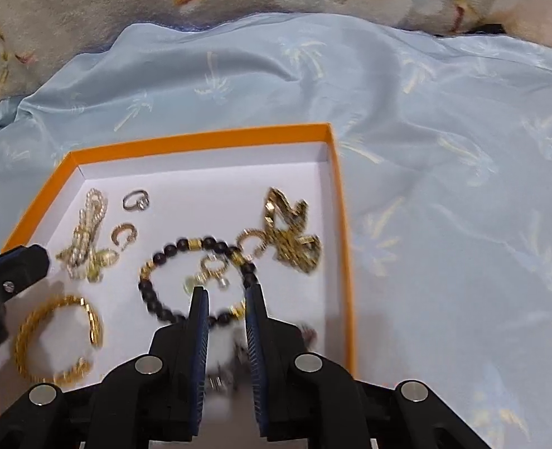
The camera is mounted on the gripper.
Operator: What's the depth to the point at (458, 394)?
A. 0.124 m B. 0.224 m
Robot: A
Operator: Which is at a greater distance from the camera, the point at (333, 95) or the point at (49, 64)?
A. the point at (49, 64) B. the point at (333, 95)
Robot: A
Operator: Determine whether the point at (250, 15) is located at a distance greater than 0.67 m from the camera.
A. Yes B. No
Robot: B
